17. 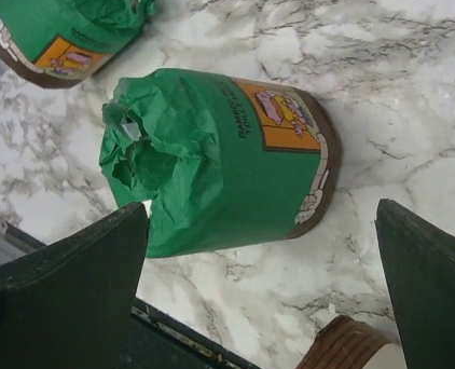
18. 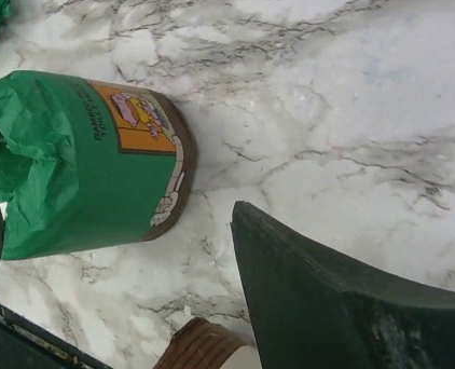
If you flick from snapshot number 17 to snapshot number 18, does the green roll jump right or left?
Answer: Left
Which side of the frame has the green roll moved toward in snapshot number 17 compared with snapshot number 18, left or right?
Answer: Right
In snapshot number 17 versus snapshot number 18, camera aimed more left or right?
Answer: Left
